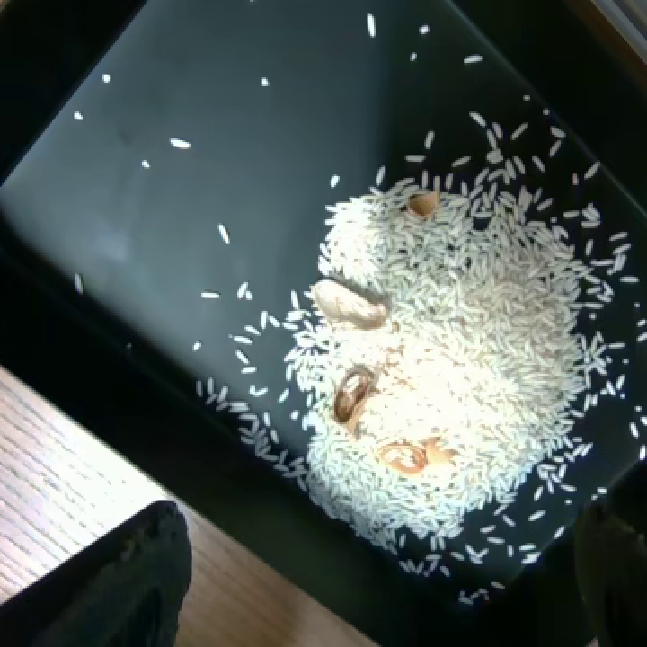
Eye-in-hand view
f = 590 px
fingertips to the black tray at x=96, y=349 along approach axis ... 11.1 centimeters.
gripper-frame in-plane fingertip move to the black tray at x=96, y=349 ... 10.0 centimeters to the left / 2.7 centimeters down.
